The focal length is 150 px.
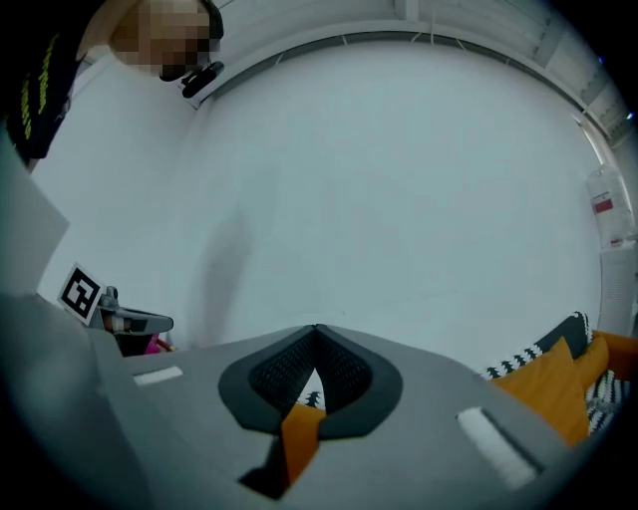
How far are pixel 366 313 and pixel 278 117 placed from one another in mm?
898

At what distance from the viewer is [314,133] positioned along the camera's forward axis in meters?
0.494

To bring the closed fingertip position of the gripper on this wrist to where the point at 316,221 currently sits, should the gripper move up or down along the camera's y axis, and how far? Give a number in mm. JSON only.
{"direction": "up", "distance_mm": 150}

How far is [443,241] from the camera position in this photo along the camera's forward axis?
35.0cm

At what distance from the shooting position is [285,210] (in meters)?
0.490

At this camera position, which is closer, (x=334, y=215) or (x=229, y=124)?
(x=334, y=215)

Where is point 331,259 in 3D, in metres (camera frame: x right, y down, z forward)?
(0.034, 0.018, 0.433)

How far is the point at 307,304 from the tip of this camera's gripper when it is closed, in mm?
349

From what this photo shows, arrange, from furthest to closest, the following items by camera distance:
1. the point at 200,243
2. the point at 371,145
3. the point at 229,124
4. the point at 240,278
the point at 229,124, the point at 200,243, the point at 240,278, the point at 371,145

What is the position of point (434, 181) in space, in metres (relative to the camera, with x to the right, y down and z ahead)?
(0.347, -0.217, 0.367)

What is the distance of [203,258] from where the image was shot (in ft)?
1.931

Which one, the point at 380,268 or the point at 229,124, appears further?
the point at 229,124

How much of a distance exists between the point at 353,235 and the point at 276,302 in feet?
1.050

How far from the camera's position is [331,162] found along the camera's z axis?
0.462m

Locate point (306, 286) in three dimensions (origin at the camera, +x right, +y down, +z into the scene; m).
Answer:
(-0.040, 0.100, 0.446)

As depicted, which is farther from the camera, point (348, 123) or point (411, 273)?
point (348, 123)

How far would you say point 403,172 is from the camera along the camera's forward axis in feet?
1.299

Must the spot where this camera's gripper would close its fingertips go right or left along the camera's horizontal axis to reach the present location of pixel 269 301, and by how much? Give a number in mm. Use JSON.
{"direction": "left", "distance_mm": 160}

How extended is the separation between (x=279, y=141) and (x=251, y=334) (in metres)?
0.768

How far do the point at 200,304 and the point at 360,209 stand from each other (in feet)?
2.557

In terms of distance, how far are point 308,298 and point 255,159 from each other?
60.2cm

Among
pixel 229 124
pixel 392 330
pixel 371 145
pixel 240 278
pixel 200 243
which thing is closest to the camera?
pixel 392 330

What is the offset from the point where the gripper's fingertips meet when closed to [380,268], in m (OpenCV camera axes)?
(0.172, -0.011, 0.287)

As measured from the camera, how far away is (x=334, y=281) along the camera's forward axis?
425 millimetres

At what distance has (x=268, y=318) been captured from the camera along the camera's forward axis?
471 millimetres

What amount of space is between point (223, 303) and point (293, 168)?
1.928 ft

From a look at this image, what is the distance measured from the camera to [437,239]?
0.356m
